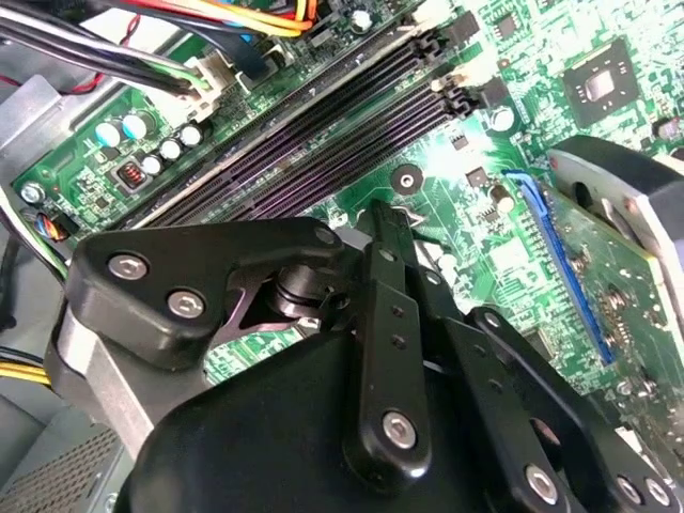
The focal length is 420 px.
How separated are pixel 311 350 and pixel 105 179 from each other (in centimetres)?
12.1

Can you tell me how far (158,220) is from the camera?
15.7 centimetres

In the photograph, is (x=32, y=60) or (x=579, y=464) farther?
(x=32, y=60)

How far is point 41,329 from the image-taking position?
20.2cm

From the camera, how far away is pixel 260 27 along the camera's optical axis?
100 millimetres

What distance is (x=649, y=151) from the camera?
0.155 metres

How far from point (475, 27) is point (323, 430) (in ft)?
0.370

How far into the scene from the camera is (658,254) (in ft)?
0.316

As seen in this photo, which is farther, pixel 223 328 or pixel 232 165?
pixel 232 165

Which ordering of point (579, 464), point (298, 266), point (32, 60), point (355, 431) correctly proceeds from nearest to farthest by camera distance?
point (355, 431) → point (579, 464) → point (298, 266) → point (32, 60)

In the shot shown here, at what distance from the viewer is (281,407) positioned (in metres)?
0.067

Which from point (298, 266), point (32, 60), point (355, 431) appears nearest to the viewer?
point (355, 431)

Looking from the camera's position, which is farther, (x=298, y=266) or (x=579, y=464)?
(x=298, y=266)

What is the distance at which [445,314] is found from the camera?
0.363ft

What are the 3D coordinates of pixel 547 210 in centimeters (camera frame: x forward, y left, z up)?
(15.1, -7.4, 1.6)

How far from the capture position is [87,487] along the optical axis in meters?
0.146

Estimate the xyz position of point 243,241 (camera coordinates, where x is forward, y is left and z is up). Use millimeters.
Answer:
(98, 23, 3)

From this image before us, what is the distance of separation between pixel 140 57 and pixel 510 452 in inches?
4.55

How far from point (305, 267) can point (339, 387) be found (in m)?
0.041

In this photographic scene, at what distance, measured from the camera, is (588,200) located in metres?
0.121

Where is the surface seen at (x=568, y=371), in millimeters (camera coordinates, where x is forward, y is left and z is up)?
(206, -111, -58)

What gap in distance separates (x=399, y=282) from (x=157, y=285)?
0.204ft

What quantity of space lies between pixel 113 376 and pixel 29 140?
0.429ft
